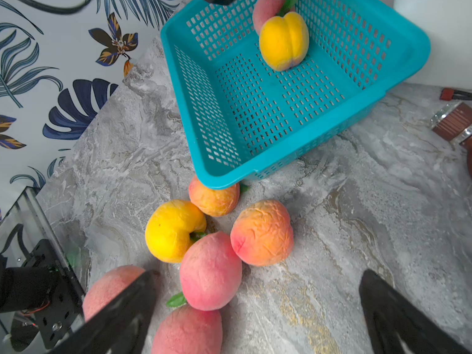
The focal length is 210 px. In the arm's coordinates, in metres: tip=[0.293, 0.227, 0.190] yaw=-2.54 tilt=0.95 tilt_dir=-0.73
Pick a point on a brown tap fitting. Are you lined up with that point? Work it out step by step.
Brown tap fitting: pixel (457, 124)
Going straight down, the gripper lands at: (308, 276)
Error right in the image ~ 0.176 m
Error up in the image ~ 0.139 m
Image right, in the arm's axes = (cos(yaw), sin(yaw)) = (cos(-2.54), sin(-2.54)) = (-0.824, -0.566)
Image up, in the arm's axes = (-sin(yaw), cos(yaw)) = (0.566, -0.824)
Move = error right * image right + error up * image up = 0.176 * (-0.824, -0.566) + 0.139 * (0.566, -0.824) = (-0.066, -0.214) m
Target = tip + move = (0.293, 0.227) + (-0.066, -0.214) = (0.227, 0.013) m
Length of the move = sqrt((-0.066)**2 + (-0.214)**2) = 0.224 m
Lined up (within 0.02 m)? 0.224 >= 0.02, so no
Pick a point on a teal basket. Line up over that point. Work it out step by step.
Teal basket: pixel (257, 115)
Going straight down, the gripper lands at: (308, 276)
Error right in the image ~ -0.065 m
Error up in the image ~ 0.236 m
Image right, in the arm's axes = (cos(yaw), sin(yaw)) = (cos(-2.54), sin(-2.54)) = (-0.824, -0.566)
Image up, in the arm's axes = (-sin(yaw), cos(yaw)) = (0.566, -0.824)
Move = error right * image right + error up * image up = -0.065 * (-0.824, -0.566) + 0.236 * (0.566, -0.824) = (0.187, -0.158) m
Target = tip + move = (0.293, 0.227) + (0.187, -0.158) = (0.480, 0.069) m
Length of the move = sqrt(0.187**2 + (-0.158)**2) = 0.245 m
Lined up to begin with (within 0.02 m)? 0.245 >= 0.02, so no
